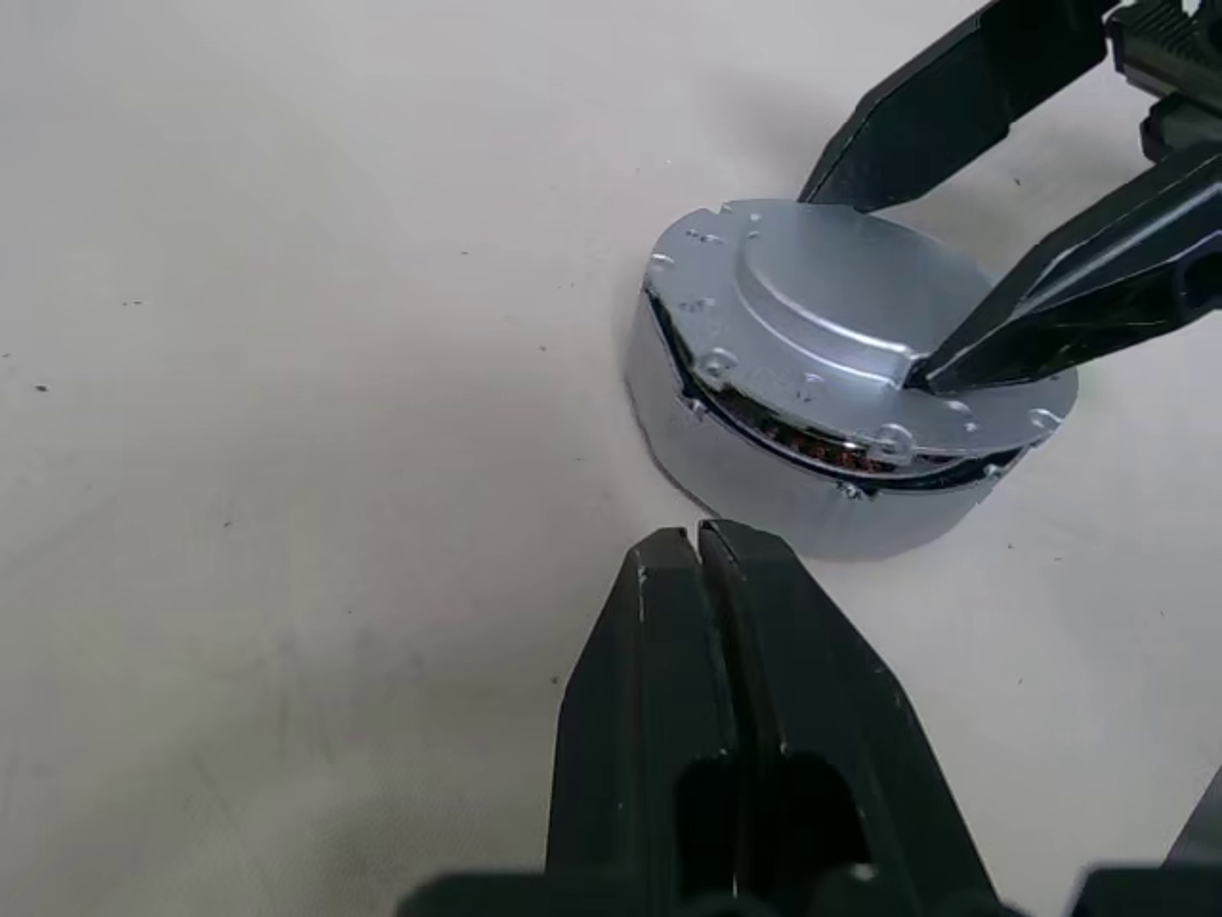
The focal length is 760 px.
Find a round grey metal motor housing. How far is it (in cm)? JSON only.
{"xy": [787, 316], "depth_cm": 15.0}
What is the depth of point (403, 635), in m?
0.136
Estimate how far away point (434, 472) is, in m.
0.158
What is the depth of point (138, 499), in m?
0.142
